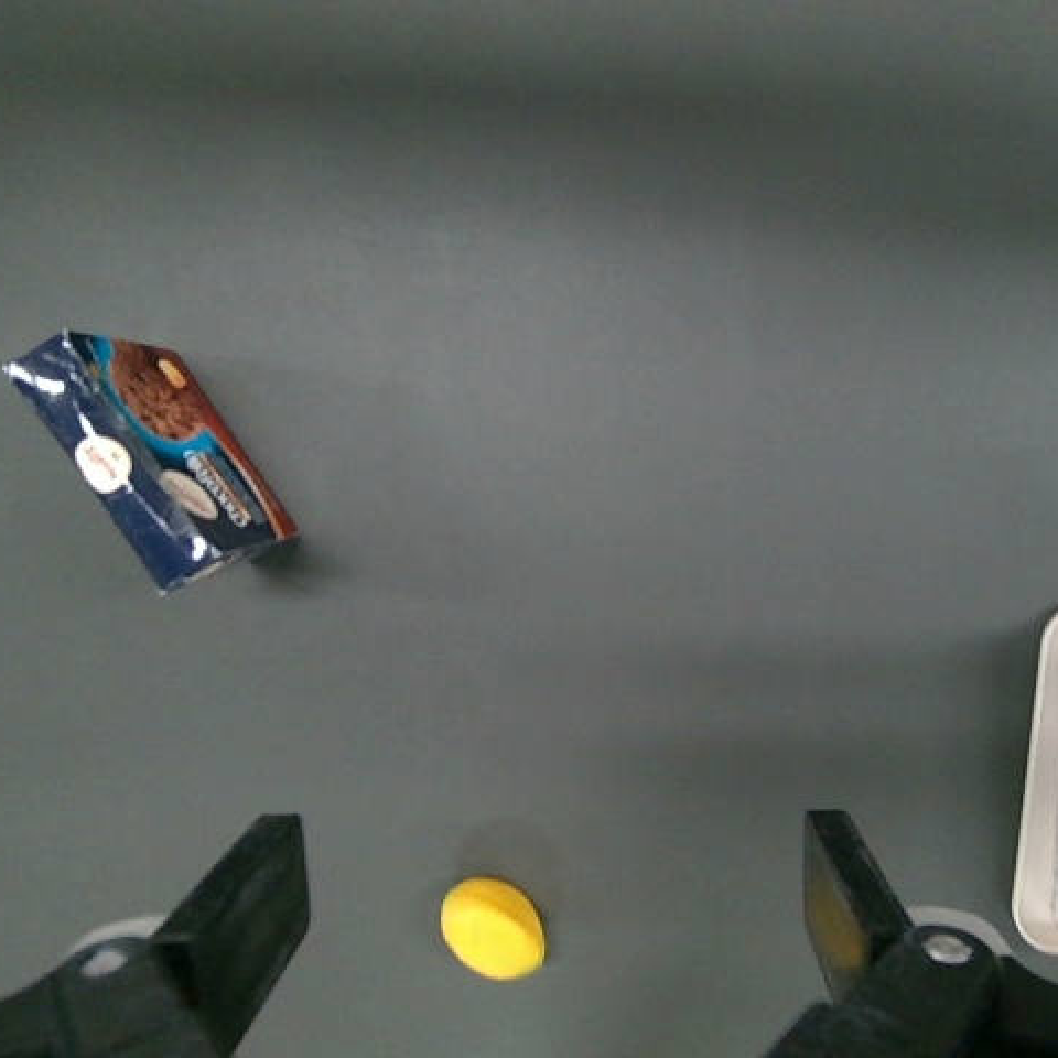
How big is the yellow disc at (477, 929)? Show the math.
True size ≈ 7.1 cm
Edges: (441, 929), (543, 929)
Size in the image = 543 − 441 = 102 px
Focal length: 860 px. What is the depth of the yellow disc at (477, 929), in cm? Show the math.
Depth = focal length × true size ÷ size in the image = 860 × 7.1 ÷ 102 = 59.9 cm
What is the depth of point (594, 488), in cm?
59.0
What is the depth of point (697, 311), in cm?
57.5
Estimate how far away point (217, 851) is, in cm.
62.6
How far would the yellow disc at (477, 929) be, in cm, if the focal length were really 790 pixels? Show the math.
Depth = focal length × true size ÷ size in the image = 790 × 7.1 ÷ 102 = 55.0 cm
